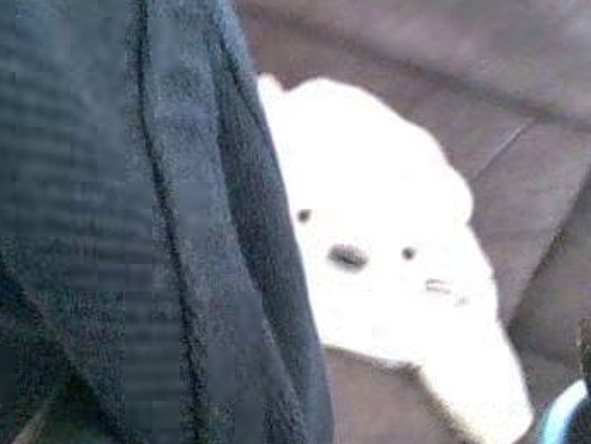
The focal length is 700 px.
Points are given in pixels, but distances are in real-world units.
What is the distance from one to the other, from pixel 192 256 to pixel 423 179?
0.736m

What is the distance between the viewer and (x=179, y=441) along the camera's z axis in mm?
59

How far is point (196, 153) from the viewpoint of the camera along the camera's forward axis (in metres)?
0.066

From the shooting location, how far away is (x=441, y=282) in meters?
0.759

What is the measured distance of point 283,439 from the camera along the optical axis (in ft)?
0.218

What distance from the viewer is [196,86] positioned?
0.068m

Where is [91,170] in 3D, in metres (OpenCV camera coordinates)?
(-0.017, -0.004, 0.056)

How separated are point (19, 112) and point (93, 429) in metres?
0.027

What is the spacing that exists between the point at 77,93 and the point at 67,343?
0.021 m

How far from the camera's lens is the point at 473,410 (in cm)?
67.3

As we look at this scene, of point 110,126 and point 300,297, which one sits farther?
point 300,297

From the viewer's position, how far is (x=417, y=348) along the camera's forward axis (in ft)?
2.351

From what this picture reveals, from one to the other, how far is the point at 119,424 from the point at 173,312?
0.034 feet

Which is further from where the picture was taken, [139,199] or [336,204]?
[336,204]

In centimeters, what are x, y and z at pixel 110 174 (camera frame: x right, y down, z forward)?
(-1.6, -0.4, 5.7)

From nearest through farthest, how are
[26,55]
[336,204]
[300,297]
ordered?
[26,55]
[300,297]
[336,204]

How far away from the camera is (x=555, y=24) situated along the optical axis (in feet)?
3.148

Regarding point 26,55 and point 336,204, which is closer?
point 26,55

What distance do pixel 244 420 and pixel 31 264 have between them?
2.4 centimetres

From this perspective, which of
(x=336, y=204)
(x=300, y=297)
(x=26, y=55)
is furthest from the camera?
(x=336, y=204)

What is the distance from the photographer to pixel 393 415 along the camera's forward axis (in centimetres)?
66.1

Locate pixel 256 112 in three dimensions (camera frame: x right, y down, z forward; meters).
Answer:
(-0.004, -0.012, 0.078)
